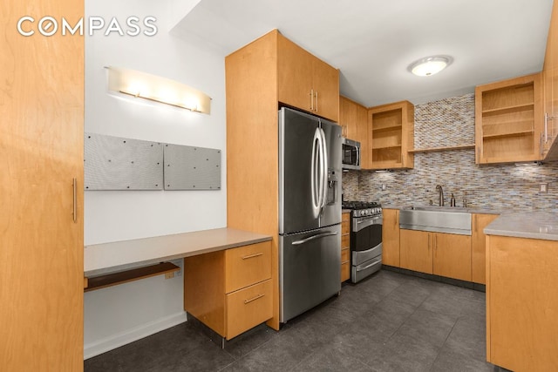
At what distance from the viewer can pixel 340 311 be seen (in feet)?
8.33

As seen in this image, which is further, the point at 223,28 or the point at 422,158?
the point at 422,158

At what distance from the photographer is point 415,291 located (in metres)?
3.04

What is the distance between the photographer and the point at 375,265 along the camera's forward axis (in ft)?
11.7

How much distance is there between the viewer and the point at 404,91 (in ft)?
11.9

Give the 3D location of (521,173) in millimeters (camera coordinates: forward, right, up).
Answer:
(3285, 3109, 156)

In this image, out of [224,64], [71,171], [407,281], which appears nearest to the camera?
[71,171]

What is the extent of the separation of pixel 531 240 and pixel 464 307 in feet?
4.94

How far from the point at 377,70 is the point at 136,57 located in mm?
2433

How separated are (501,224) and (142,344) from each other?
9.31 ft

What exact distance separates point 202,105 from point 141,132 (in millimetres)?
622

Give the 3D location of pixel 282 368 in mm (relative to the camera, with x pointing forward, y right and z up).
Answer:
(1716, 26, -1224)

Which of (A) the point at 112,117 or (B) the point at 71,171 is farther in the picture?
(A) the point at 112,117

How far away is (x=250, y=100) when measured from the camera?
2359 mm

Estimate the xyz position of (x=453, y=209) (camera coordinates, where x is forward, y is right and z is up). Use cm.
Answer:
(344, 234, -32)

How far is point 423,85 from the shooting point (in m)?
3.38

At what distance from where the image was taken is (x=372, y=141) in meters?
4.47

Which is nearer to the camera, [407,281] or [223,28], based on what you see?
[223,28]

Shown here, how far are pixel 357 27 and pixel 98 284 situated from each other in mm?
2694

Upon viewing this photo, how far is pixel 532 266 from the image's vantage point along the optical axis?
59.7 inches

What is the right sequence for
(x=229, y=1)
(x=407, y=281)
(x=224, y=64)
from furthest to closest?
(x=407, y=281)
(x=224, y=64)
(x=229, y=1)

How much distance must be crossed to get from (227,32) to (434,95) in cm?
311

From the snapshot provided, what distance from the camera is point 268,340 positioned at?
2.05 meters
